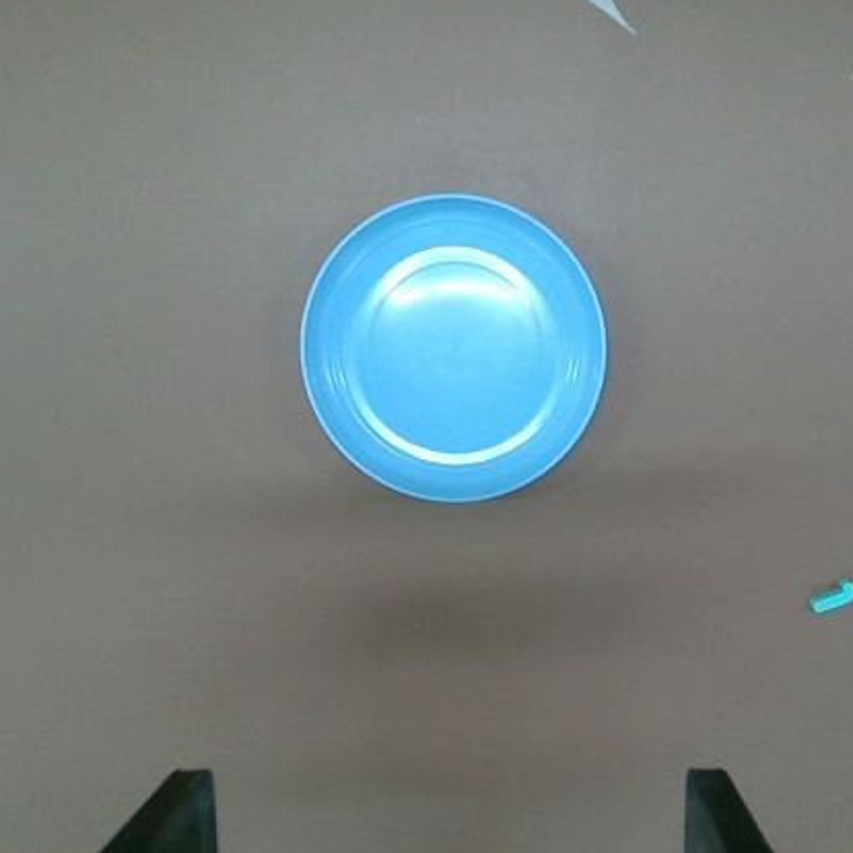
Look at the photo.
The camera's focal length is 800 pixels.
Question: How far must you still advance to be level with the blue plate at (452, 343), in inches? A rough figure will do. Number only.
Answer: 15

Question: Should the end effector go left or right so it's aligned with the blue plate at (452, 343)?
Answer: left

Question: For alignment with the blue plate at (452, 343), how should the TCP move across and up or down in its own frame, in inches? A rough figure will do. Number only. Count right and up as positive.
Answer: -1, 5

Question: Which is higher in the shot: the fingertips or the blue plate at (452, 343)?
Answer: the blue plate at (452, 343)

